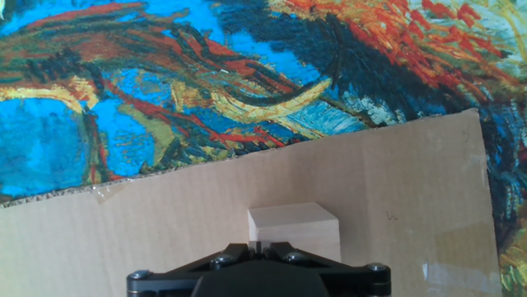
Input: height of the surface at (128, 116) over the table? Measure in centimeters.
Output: 0.0
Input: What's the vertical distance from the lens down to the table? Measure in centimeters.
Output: 31.2
